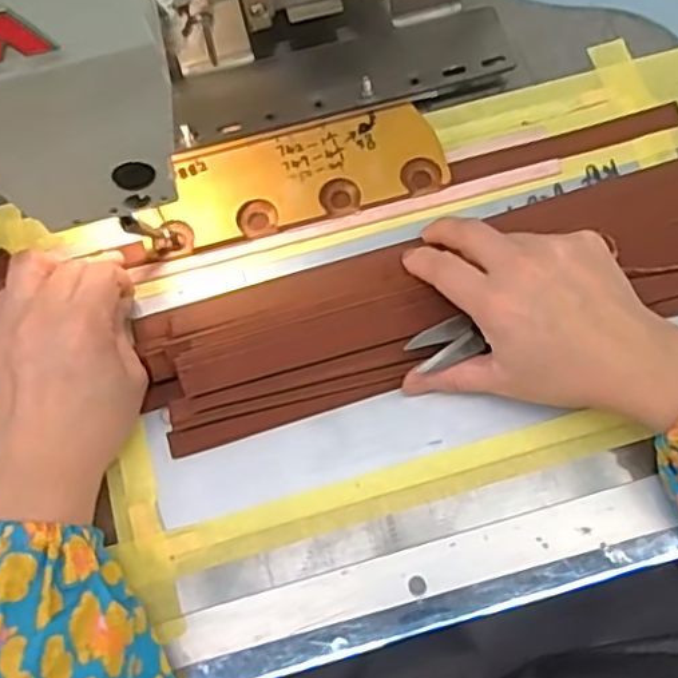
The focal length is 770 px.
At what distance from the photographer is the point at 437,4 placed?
48.4 centimetres

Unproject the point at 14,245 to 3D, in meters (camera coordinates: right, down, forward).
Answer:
(-0.190, -0.053, 0.473)

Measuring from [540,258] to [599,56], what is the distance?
0.200 metres

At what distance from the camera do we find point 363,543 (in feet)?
1.265

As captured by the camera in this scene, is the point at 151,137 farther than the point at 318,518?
No

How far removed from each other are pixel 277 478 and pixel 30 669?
0.479 feet

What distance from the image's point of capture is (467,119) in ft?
1.583

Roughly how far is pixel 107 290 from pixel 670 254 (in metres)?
0.299

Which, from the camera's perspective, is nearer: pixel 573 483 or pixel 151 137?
pixel 151 137

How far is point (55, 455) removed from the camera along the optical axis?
369mm

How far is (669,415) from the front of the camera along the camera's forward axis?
1.140 feet

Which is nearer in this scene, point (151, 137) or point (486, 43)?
point (151, 137)

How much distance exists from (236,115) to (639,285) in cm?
25.6

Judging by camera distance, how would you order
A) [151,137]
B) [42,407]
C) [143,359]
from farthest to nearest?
[143,359] > [42,407] > [151,137]

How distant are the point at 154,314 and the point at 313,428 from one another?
112mm

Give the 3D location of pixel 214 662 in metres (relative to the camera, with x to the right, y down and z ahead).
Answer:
(-0.060, 0.161, 0.372)

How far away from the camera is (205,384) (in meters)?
0.405

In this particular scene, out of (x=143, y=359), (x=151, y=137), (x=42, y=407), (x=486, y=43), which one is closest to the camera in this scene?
(x=151, y=137)

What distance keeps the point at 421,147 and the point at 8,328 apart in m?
0.251

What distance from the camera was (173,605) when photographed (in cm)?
38.3

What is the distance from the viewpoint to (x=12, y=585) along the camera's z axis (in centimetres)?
33.3

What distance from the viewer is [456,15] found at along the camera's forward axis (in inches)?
19.55

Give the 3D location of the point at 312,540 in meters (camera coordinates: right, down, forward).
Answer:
(-0.013, 0.105, 0.388)
